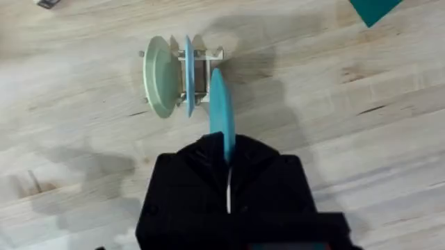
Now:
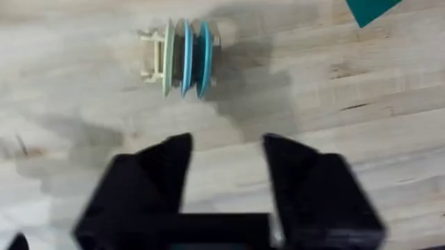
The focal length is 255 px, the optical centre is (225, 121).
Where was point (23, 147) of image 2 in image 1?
[36, 183]
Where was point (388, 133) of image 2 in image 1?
[411, 134]
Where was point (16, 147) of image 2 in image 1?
[29, 183]
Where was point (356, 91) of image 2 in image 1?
[371, 93]
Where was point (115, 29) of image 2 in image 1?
[118, 55]
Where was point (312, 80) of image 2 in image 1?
[323, 87]
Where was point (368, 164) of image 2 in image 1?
[394, 169]
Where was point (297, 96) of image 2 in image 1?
[310, 105]
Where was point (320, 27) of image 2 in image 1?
[326, 31]
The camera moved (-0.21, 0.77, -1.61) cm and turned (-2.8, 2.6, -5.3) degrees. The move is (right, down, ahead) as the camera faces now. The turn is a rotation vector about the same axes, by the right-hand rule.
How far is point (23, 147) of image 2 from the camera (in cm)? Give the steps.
In image 1: (36, 183)
Lens distortion: small
Without the rotation = (36, 183) rotated by (2.8, -2.6, 5.3) degrees = (15, 153)
Disparity in x = 15 - 23 = -8 px, too small to triangulate
Depth ~ 45.6 cm
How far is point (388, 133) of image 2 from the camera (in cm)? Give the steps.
In image 1: (411, 134)
Lens distortion: small
Without the rotation = (411, 134) rotated by (2.8, -2.6, 5.3) degrees = (392, 137)
Disparity in x = 392 - 388 = 4 px, too small to triangulate
Depth ~ 48.4 cm
